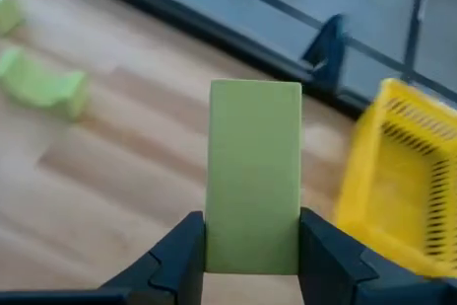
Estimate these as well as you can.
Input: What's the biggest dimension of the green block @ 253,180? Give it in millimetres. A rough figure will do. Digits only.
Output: 62
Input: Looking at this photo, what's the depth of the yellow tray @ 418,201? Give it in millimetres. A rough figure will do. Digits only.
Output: 308
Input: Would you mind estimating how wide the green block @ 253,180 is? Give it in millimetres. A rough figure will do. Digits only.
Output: 29
